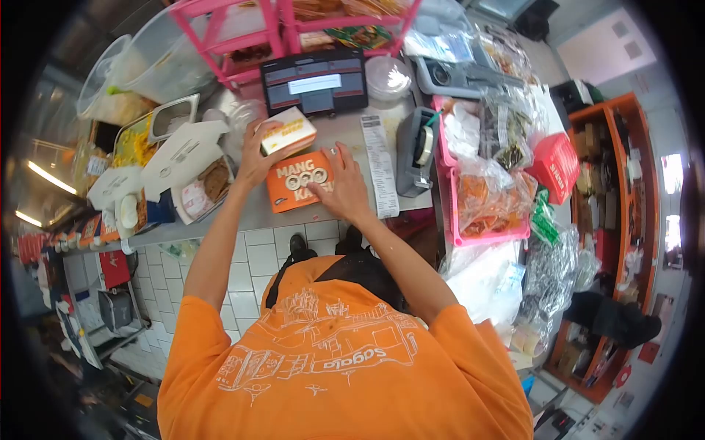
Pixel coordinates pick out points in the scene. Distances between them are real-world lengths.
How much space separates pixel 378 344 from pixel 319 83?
53.4 cm

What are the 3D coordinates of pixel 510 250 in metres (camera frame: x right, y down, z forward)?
(0.462, 0.092, 0.550)

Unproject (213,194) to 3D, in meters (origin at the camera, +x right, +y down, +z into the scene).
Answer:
(-0.347, -0.062, 0.473)

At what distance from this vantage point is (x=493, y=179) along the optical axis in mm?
492

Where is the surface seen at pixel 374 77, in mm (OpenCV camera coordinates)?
(51, -364, 492)

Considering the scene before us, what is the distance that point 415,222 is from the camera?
49.62 inches

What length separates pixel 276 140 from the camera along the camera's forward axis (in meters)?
0.407

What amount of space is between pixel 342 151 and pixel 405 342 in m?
0.383

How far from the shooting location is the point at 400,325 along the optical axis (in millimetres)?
291

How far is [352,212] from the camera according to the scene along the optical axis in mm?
417

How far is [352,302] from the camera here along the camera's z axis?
36.3 cm

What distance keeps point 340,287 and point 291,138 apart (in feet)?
0.984

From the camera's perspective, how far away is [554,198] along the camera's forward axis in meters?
0.527

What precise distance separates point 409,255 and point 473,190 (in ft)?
0.839

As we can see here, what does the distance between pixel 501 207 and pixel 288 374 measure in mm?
570

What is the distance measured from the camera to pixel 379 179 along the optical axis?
1.742 ft

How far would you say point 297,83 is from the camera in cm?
44.5

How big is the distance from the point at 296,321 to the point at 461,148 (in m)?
0.545
